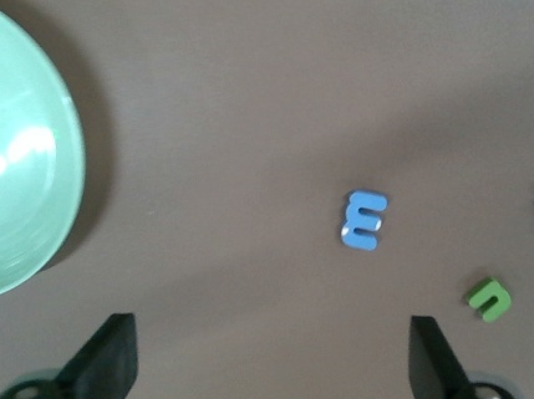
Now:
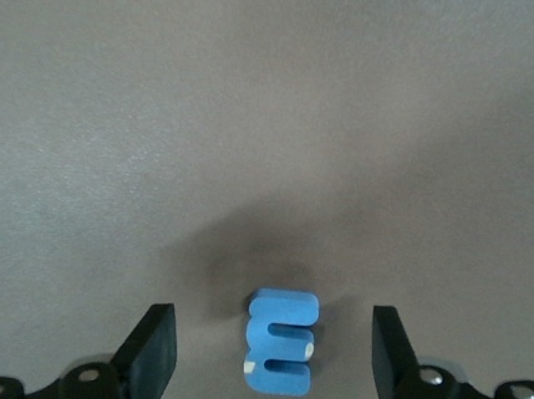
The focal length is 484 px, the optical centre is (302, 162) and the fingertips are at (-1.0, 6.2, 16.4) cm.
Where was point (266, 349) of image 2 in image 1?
[356, 221]
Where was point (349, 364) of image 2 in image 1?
[398, 237]
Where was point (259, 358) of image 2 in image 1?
[351, 226]
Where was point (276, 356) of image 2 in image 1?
[361, 226]
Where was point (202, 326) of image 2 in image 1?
[317, 207]
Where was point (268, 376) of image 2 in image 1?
[354, 237]
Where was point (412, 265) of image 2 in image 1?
[437, 184]
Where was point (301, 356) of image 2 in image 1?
[374, 227]
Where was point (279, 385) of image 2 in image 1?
[360, 243]
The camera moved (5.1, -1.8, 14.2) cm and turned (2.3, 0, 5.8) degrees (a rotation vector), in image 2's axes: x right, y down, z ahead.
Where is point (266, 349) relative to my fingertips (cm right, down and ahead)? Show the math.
Match in image 1: (356, 221)
Lens distortion: small
Without the rotation = (356, 221) rotated by (-2.3, 0, -5.8) degrees = (363, 235)
Parallax in y = 235 - 349 = -114 px
Pixels from centre = 235 - 162 = 73 px
Depth = (focal length * move down - pixels from centre * move ahead) / parallax = (484 * (-1.8) - 73 * 14.2) / (-114) = (-871.2 - 1036.6) / (-114) = -1907.8 / (-114) = 16.7 cm
Right of the camera = (x - centre x) * depth / focal length = (266 - 302) * 16.7 / 484 = -1.2 cm
Down from the camera = (y - centre y) * depth / focal length = (349 - 162) * 16.7 / 484 = 6.5 cm
From the fingertips = (right, down, depth) - fingertips = (-1.2, 6.5, 16.7) - (-1.0, 6.2, 16.4) = (-0.2, 0.3, 0.3) cm
Would closing now pinch that exact spot? yes
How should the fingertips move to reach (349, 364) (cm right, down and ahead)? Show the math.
Match in image 1: (398, 237)
Lens distortion: small
Without the rotation = (398, 237) rotated by (-2.3, 0, -5.8) degrees = (407, 247)
Parallax in y = 247 - 364 = -117 px
Pixels from centre = 247 - 162 = 85 px
Depth = (focal length * move down - pixels from centre * move ahead) / parallax = (484 * (-1.8) - 85 * 14.2) / (-117) = (-871.2 - 1207) / (-117) = -2078.2 / (-117) = 17.8 cm
Right of the camera = (x - centre x) * depth / focal length = (349 - 302) * 17.8 / 484 = 1.7 cm
Down from the camera = (y - centre y) * depth / focal length = (364 - 162) * 17.8 / 484 = 7.4 cm
From the fingertips = (right, down, depth) - fingertips = (1.7, 7.4, 17.8) - (-1.0, 6.2, 16.4) = (2.7, 1.2, 1.4) cm
Would closing now pinch that exact spot? maybe
